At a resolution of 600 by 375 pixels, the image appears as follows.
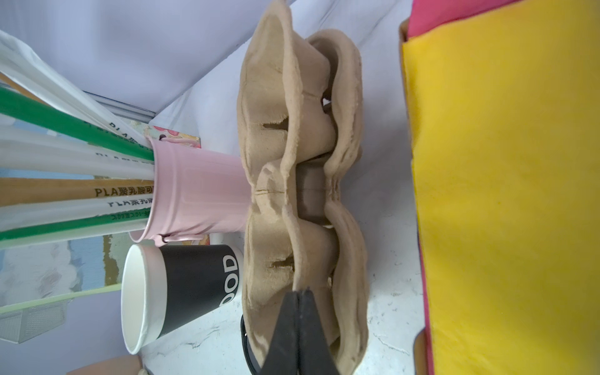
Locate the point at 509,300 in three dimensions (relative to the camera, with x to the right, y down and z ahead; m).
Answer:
(0.084, 0.044, 0.083)

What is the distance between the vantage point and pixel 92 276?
22.4 cm

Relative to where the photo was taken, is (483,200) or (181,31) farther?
(181,31)

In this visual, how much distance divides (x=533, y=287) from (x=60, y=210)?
0.217m

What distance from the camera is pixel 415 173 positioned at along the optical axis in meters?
0.104

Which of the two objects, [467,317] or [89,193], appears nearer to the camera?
[467,317]

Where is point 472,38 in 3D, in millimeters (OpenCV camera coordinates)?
(78, -60, 93)

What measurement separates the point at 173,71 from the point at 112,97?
290 mm

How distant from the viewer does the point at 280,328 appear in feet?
0.230

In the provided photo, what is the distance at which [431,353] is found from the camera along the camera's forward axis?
9.5cm

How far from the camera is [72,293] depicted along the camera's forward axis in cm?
21.2

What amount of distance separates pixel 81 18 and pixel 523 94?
0.530m

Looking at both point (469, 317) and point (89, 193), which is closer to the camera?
point (469, 317)

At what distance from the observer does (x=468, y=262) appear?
0.092 m

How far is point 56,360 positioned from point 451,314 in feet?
2.528

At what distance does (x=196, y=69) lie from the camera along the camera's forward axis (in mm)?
434

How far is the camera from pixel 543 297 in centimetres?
7.8
